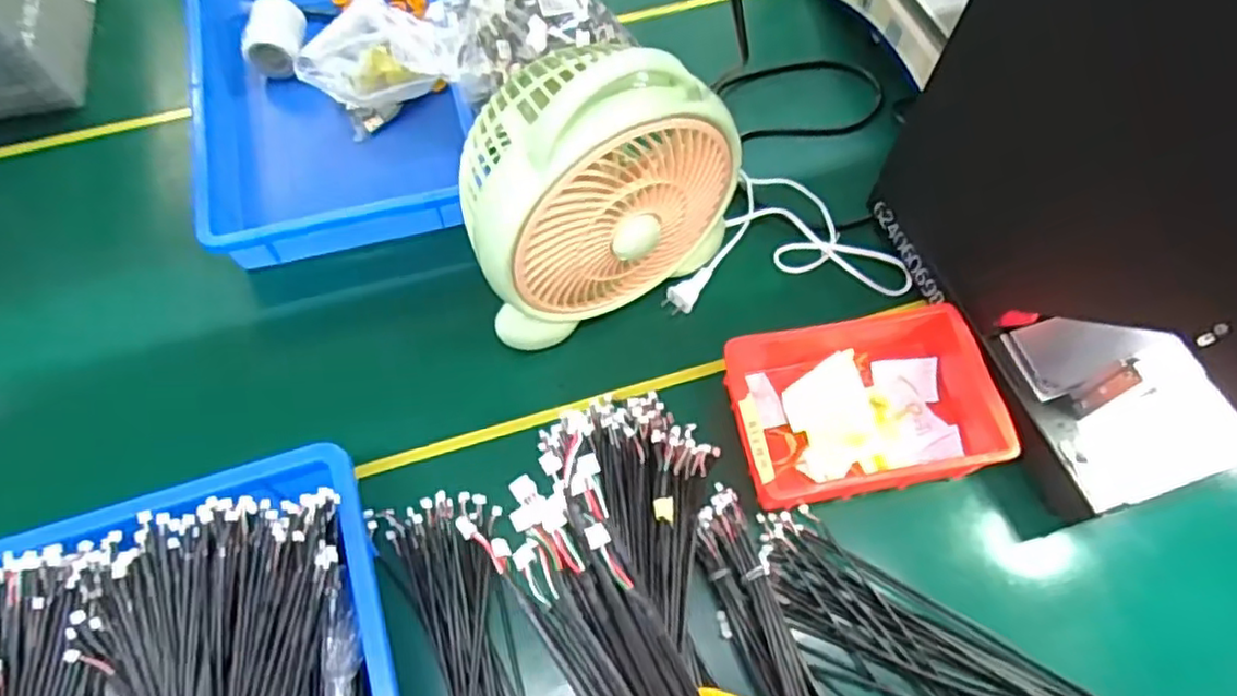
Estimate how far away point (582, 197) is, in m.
0.505
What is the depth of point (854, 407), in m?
0.563
